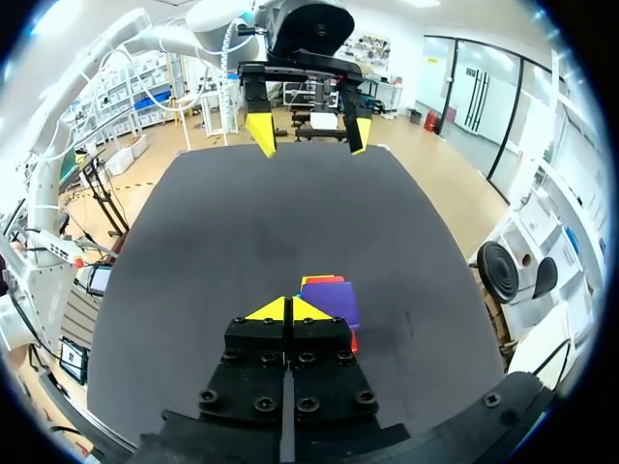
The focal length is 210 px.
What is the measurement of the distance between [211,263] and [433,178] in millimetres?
2461

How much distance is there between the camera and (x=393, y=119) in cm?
340.9

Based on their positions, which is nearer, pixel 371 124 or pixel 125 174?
pixel 125 174

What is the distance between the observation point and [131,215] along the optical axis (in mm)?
1435

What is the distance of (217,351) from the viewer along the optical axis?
0.203 metres

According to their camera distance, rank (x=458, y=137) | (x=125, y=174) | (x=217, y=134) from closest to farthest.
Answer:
(x=125, y=174) < (x=217, y=134) < (x=458, y=137)

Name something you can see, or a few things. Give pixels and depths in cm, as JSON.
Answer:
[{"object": "purple cube", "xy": [331, 303], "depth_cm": 13.5}]

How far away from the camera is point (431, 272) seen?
0.939 ft

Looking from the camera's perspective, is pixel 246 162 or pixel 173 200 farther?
pixel 246 162

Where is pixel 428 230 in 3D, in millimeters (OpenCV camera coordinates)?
(268, 11, 352)

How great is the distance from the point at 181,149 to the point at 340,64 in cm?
273.0

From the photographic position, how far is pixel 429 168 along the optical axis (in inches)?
82.55

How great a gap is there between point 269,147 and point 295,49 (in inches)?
4.67

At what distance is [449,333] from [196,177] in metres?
0.599

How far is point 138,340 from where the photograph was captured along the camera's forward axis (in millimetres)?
189

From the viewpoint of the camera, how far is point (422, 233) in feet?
1.134

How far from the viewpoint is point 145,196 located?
161.0cm

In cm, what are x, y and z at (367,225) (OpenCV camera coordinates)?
(12.8, 0.1, 35.7)
